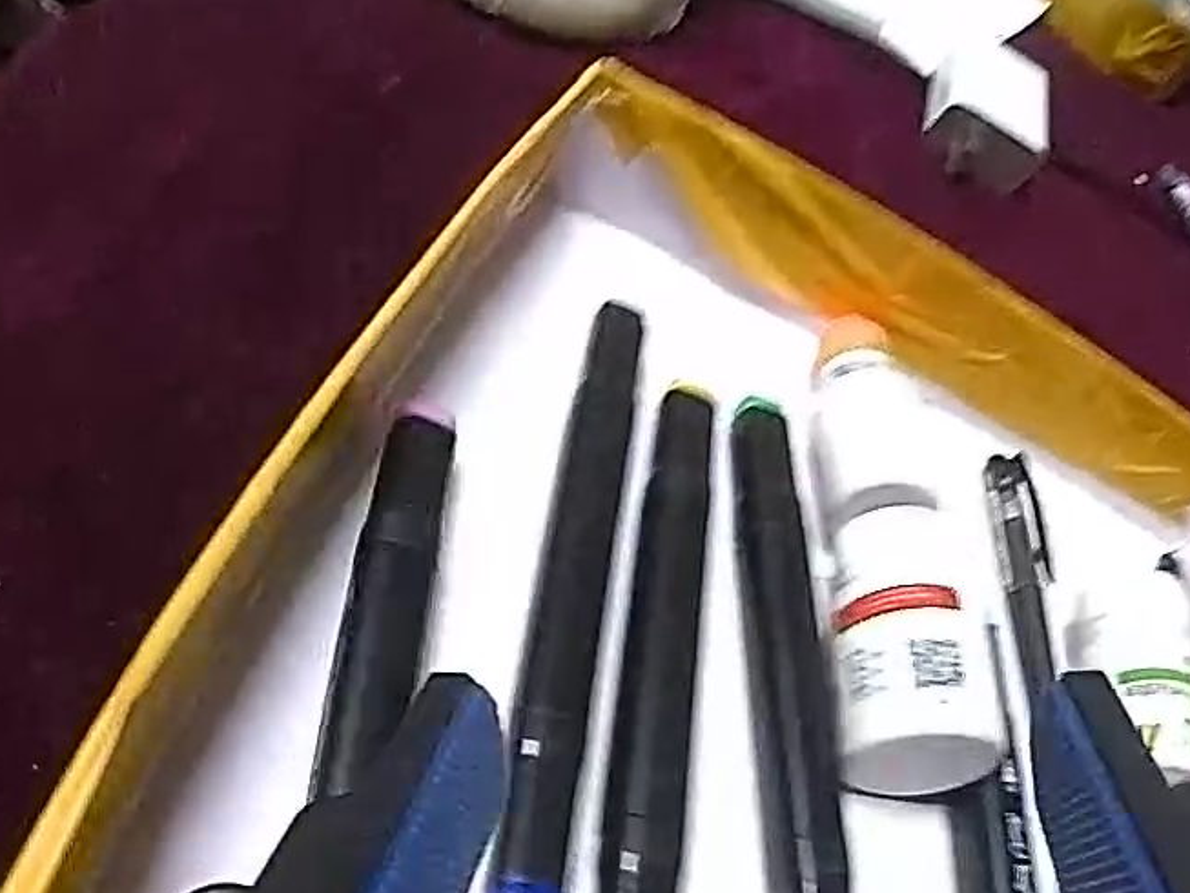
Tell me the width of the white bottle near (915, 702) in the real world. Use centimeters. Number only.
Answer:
2.7
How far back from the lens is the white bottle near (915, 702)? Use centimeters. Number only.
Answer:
20.6
